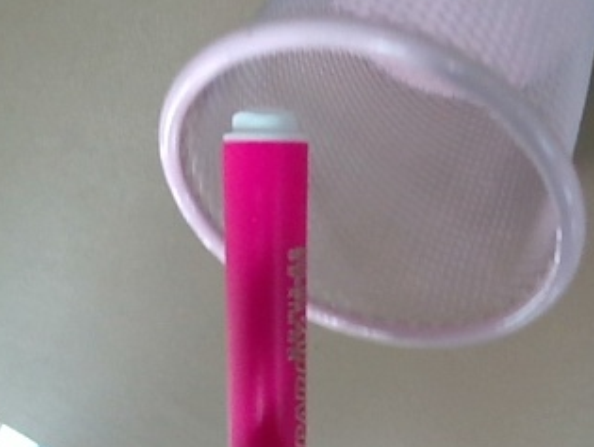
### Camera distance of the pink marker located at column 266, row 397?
About 13 cm

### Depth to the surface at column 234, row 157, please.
About 12 cm

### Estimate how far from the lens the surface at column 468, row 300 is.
About 18 cm

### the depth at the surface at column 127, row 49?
About 27 cm

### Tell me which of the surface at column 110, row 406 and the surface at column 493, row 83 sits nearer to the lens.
The surface at column 493, row 83

